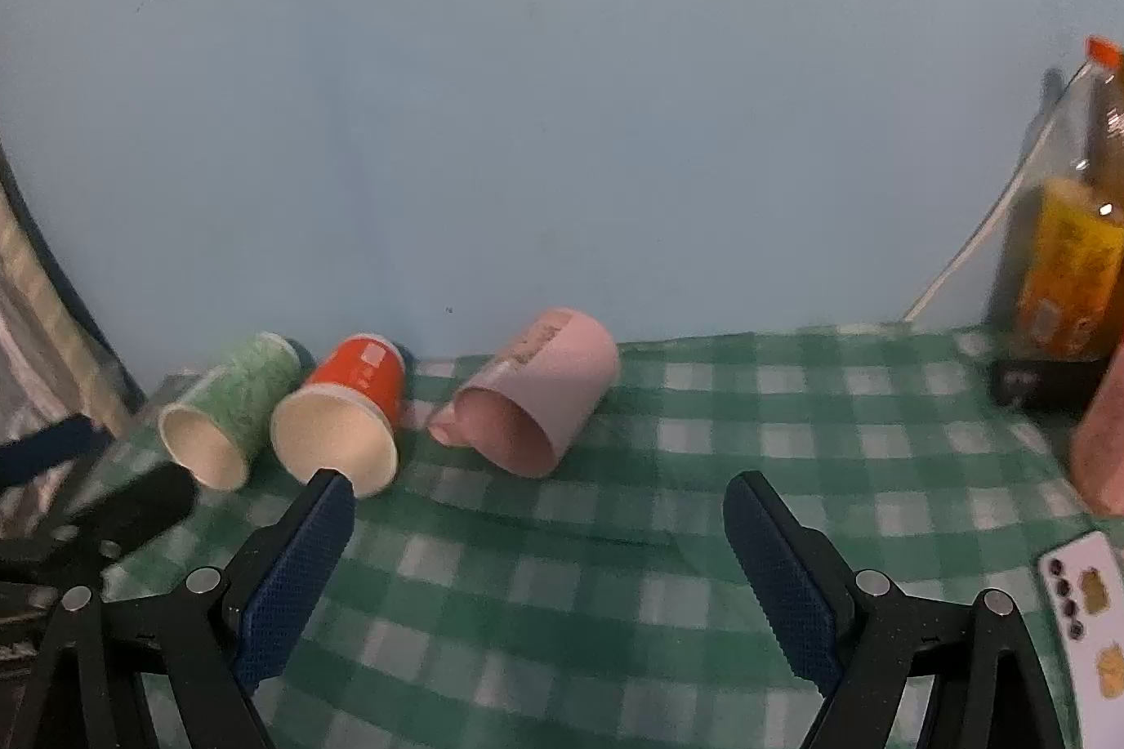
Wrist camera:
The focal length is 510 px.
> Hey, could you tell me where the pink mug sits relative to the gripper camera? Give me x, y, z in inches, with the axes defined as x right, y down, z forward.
(-0.6, 1.0, 10.8)
